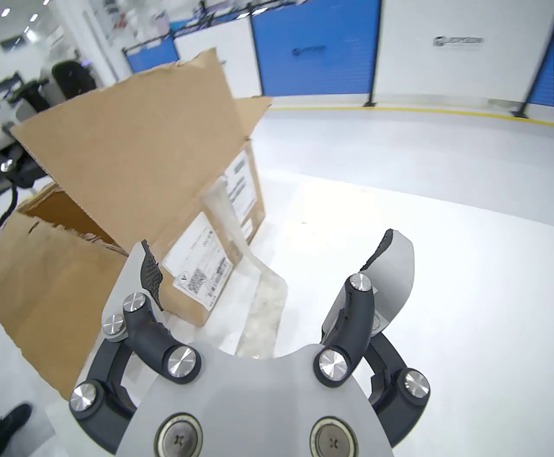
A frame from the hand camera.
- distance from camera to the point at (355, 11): 1.8 meters.
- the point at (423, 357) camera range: 0.2 meters.
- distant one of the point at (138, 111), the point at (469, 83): The point at (469, 83).
